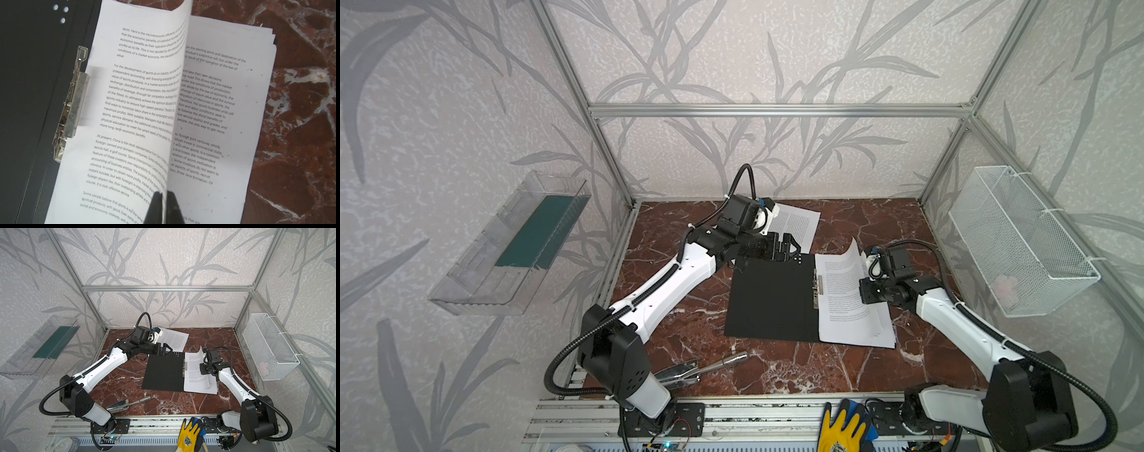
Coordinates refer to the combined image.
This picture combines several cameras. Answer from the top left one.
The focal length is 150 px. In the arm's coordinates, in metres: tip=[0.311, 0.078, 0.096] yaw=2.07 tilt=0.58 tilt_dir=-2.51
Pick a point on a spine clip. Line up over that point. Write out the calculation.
Spine clip: pixel (73, 106)
Going straight down, the gripper lands at: (166, 166)
Gap right in the picture ≈ -0.101 m
Gap up in the picture ≈ 0.063 m
Picture right, in the arm's axes = (cos(yaw), sin(yaw)) = (cos(2.07), sin(2.07)) = (-0.479, 0.878)
Picture up, in the arm's axes = (-sin(yaw), cos(yaw)) = (-0.878, -0.479)
Move = gap right · picture right + gap up · picture up = -0.101 · (-0.479, 0.878) + 0.063 · (-0.878, -0.479) = (-0.007, -0.119) m
New position = tip + move = (0.311, 0.078) + (-0.007, -0.119) = (0.304, -0.041) m
Distance to move = √((-0.007)² + (-0.119)²) = 0.119 m
Lined up before the move (within 0.02 m)? 0.119 ≥ 0.02, so no
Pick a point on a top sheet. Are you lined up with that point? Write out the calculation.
Top sheet: pixel (138, 115)
Going straight down, the gripper lands at: (166, 166)
Gap right in the picture ≈ -0.034 m
Gap up in the picture ≈ 0.055 m
Picture right, in the arm's axes = (cos(yaw), sin(yaw)) = (cos(2.07), sin(2.07)) = (-0.479, 0.878)
Picture up, in the arm's axes = (-sin(yaw), cos(yaw)) = (-0.878, -0.479)
Move = gap right · picture right + gap up · picture up = -0.034 · (-0.479, 0.878) + 0.055 · (-0.878, -0.479) = (-0.032, -0.056) m
New position = tip + move = (0.311, 0.078) + (-0.032, -0.056) = (0.279, 0.022) m
Distance to move = √((-0.032)² + (-0.056)²) = 0.064 m
Lined up (within 0.02 m)? 0.064 ≥ 0.02, so no
